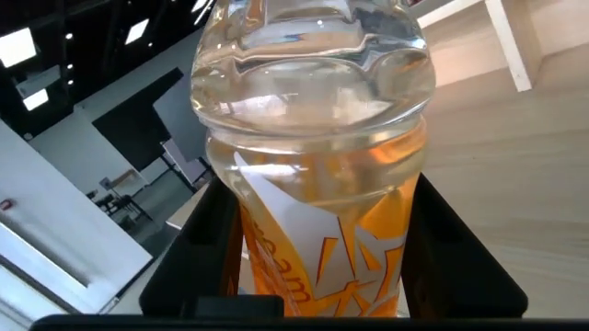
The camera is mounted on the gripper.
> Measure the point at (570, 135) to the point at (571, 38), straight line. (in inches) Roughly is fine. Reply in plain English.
distance from the point at (570, 135) to the point at (571, 38) is roughly 8 in
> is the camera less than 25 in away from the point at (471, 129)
Yes
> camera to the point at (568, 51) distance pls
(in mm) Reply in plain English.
The point at (568, 51) sits 444 mm from the camera.
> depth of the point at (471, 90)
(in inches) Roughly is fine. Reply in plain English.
The depth of the point at (471, 90) is 21 in.
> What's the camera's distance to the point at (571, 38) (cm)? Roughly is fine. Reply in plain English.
From where the picture was taken, the point at (571, 38) is about 44 cm away.
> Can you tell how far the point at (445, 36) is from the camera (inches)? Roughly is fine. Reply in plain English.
Seen from the camera, the point at (445, 36) lies at a depth of 23 in.
